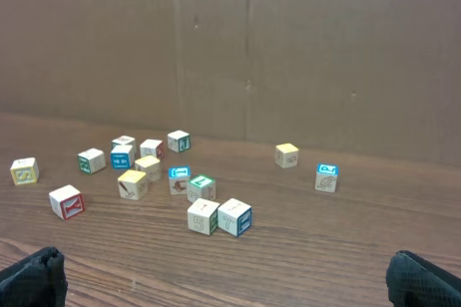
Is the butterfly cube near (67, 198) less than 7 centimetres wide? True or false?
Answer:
True.
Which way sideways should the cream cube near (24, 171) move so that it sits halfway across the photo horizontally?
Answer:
Right.
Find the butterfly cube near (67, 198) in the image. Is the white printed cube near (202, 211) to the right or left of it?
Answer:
Right.
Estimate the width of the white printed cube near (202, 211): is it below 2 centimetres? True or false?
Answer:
False.
